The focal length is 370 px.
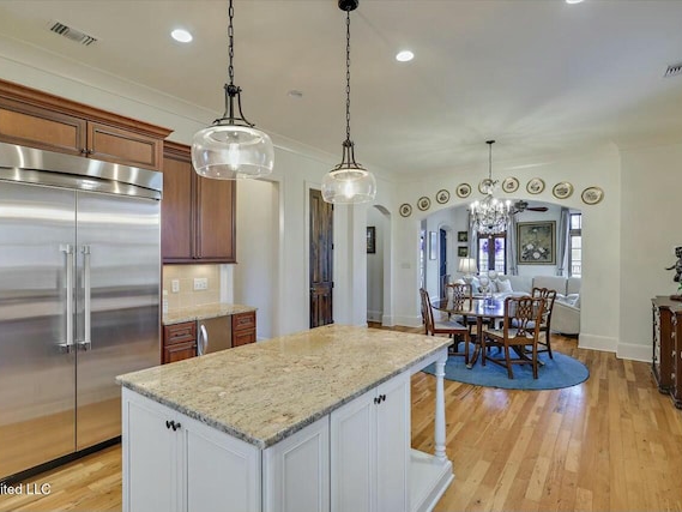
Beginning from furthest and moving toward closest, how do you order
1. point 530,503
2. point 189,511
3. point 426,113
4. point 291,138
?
point 291,138 > point 426,113 > point 530,503 > point 189,511

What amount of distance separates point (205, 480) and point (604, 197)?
6.31 m

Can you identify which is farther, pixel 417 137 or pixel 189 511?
pixel 417 137

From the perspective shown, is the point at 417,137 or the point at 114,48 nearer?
the point at 114,48

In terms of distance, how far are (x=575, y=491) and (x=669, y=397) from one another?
2.35m

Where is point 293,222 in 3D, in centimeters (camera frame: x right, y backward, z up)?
(-66, -501, 46)

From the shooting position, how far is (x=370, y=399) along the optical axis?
164 centimetres

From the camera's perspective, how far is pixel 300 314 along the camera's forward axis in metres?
5.13

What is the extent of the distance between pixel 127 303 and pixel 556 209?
10.3 m

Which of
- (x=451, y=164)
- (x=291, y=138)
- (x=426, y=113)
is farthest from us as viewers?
(x=451, y=164)

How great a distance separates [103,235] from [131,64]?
138 cm

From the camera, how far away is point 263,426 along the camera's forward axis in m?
1.17

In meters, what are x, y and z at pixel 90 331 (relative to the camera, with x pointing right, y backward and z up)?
(-1.77, -2.56, -0.53)

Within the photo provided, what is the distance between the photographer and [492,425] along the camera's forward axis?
3.21 m

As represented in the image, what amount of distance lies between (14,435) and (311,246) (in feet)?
12.0

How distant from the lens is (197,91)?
3377mm

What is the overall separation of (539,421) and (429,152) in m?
3.89

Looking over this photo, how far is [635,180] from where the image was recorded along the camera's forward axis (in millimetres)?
5127

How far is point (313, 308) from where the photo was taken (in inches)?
212

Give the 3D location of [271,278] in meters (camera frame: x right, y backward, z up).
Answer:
(-0.97, -5.11, -0.31)

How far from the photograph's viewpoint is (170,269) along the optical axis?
3623 mm

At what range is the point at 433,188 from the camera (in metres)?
7.05

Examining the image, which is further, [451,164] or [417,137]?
[451,164]
